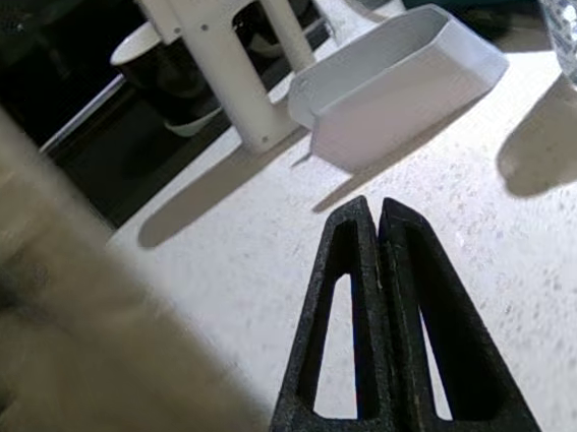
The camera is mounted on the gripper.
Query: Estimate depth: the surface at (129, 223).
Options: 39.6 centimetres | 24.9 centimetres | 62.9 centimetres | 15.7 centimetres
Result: 62.9 centimetres
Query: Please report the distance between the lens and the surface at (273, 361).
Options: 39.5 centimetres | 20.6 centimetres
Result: 39.5 centimetres
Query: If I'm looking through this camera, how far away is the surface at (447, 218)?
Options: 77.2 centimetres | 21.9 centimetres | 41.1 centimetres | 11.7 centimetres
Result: 41.1 centimetres
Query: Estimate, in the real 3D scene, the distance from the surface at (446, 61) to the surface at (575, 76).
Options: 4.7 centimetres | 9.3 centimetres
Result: 9.3 centimetres
